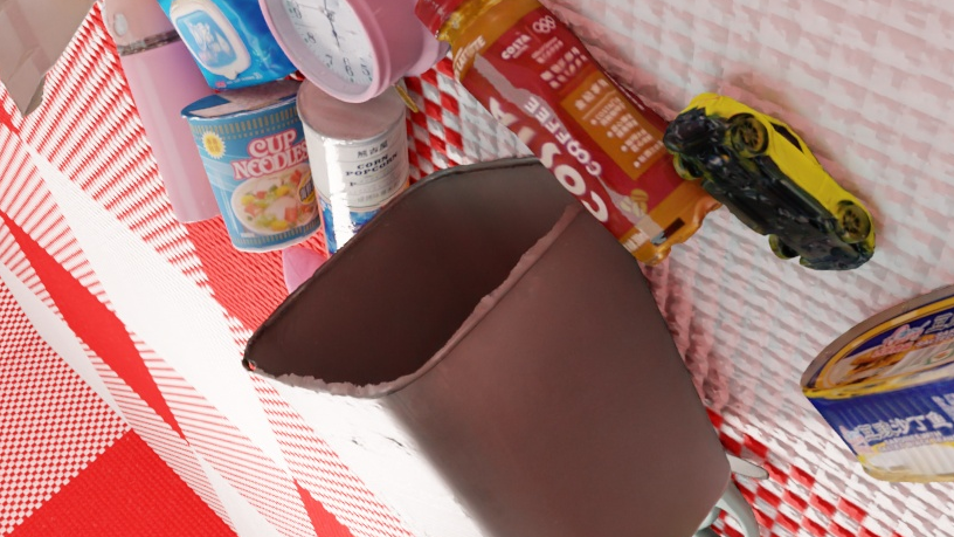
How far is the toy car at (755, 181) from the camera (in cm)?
47.5
